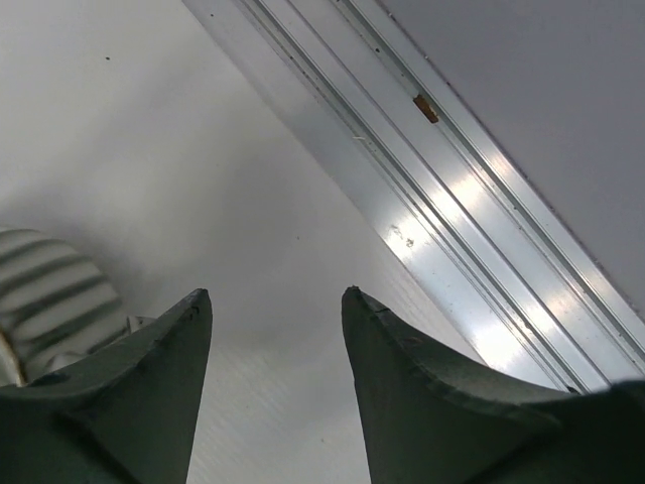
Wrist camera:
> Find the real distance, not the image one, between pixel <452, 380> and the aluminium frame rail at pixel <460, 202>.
It comes to 12.3 cm.
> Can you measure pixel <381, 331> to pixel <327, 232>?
Approximately 8.4 cm.
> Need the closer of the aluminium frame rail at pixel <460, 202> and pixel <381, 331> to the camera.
Pixel <381, 331> is in front.
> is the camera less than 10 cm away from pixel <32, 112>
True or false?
false
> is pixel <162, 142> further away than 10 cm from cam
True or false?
true
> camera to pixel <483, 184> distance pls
Around 18.8 cm.
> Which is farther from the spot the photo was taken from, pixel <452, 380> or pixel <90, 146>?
Pixel <90, 146> is farther.
